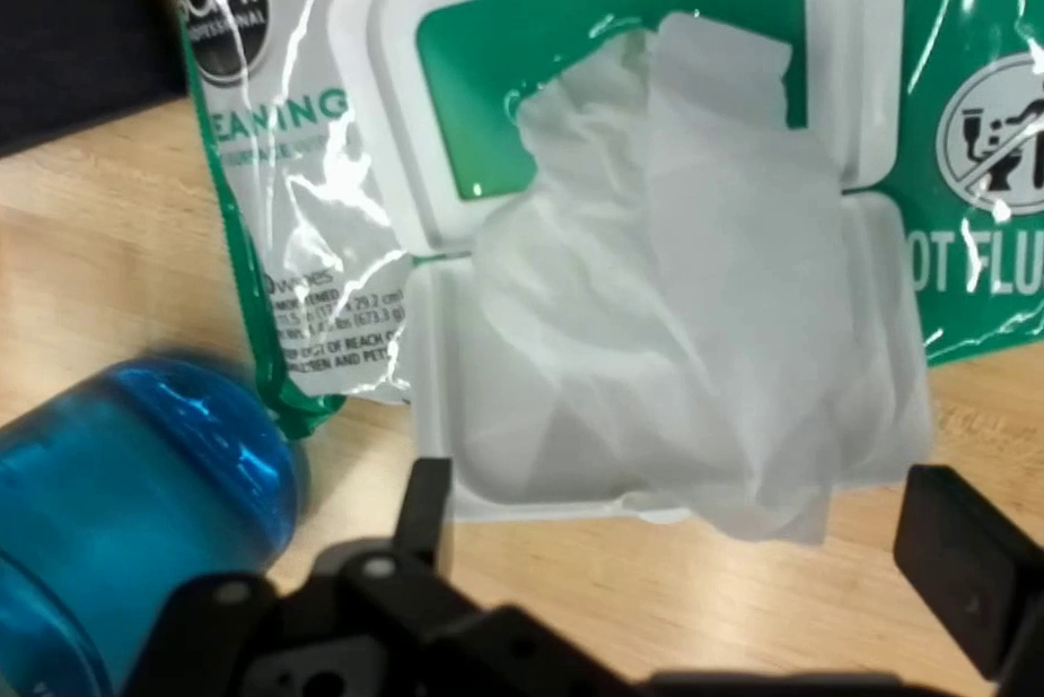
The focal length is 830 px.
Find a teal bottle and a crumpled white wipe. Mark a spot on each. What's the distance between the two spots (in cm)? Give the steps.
Teal bottle: pixel (98, 487), depth ≈ 22.4 cm
Crumpled white wipe: pixel (708, 260), depth ≈ 15.2 cm
Gap in the image plane ≈ 15.7 cm
Depth gap = 22.4 − 15.2 = 7.2 cm
Distance = √(gap in the image plane² + depth gap²) = √(15.7² + 7.2²) = 17.3 cm
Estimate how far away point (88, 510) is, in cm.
21.7
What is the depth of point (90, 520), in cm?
21.6
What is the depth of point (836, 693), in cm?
9.5
